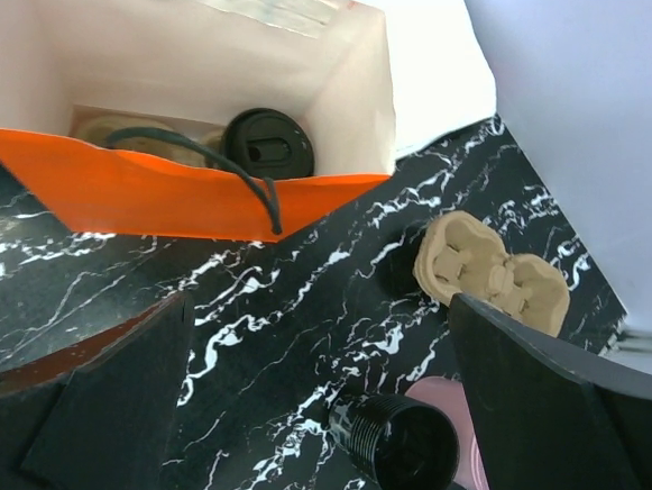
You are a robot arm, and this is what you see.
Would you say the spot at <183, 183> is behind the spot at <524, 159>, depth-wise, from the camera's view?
no
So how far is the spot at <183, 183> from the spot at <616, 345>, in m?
0.750 meters
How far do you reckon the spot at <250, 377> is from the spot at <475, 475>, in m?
0.242 meters
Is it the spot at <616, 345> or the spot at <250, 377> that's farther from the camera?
the spot at <616, 345>
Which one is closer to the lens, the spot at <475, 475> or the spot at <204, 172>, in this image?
the spot at <204, 172>
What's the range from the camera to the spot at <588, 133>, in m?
0.568 meters
